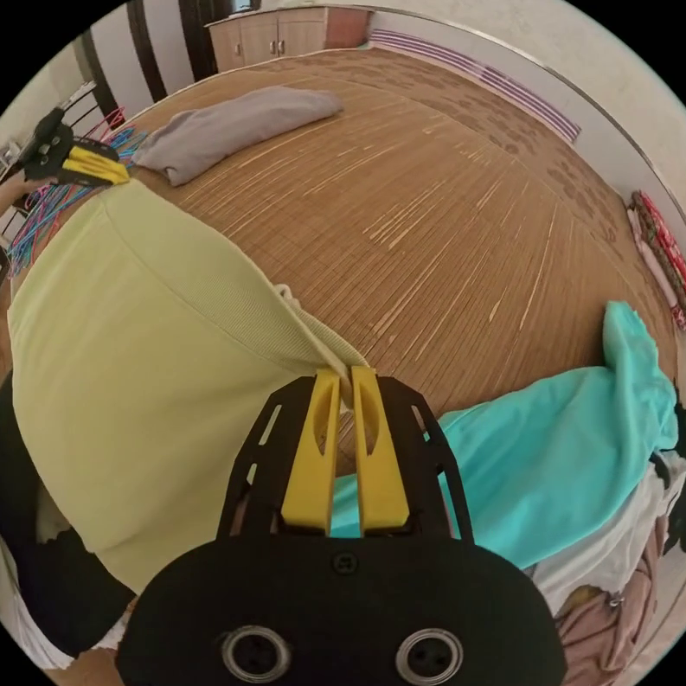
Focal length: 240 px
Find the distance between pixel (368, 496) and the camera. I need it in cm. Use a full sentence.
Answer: From where the picture was taken, pixel (368, 496) is about 6.0 cm away.
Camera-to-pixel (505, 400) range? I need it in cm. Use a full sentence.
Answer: Measured from the camera, pixel (505, 400) is 21.9 cm away.
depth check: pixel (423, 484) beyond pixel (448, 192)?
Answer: No
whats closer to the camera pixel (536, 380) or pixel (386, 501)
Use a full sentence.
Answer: For pixel (536, 380) versus pixel (386, 501), closer to the camera is pixel (386, 501).
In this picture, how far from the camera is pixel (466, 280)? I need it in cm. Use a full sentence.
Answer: Pixel (466, 280) appears at a camera distance of 29.4 cm.
